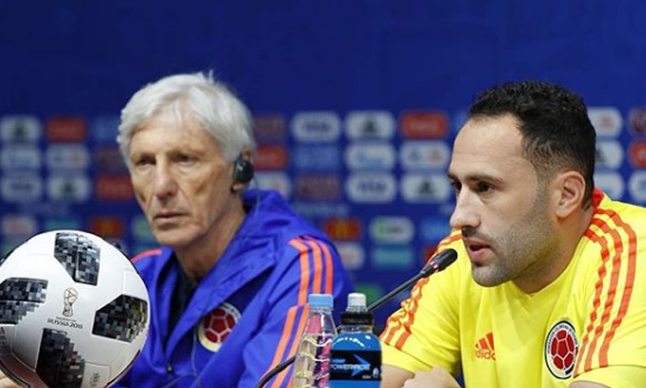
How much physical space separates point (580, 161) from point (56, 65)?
3.59 metres

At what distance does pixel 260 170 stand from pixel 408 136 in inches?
21.6

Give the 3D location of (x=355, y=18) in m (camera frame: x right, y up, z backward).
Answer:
(0.09, 0.49, -7.02)

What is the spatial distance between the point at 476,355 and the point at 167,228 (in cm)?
126

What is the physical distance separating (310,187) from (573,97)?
2.90 meters

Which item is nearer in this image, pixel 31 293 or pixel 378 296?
pixel 31 293

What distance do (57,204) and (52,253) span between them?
4.05m

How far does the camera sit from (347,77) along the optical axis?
7.06 metres

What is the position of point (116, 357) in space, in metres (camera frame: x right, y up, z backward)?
(-0.30, -0.24, -3.69)

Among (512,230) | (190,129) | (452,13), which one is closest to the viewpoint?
(512,230)

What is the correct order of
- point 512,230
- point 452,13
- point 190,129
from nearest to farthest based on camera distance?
1. point 512,230
2. point 190,129
3. point 452,13

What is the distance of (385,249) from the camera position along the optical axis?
7.09 metres

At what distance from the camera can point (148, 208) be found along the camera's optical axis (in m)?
5.71

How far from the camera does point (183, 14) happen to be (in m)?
7.37

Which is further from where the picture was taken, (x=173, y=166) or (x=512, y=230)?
(x=173, y=166)

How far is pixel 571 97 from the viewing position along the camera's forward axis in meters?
4.34

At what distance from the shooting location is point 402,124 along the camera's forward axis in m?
6.96

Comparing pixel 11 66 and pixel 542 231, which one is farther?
pixel 11 66

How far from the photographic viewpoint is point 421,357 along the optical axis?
4687 mm

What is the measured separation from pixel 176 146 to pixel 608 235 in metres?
1.58

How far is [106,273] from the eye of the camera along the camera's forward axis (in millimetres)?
3743

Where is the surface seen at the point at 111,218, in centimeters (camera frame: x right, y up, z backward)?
(-64, -8, -765)

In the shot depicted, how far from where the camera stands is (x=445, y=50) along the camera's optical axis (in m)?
6.82
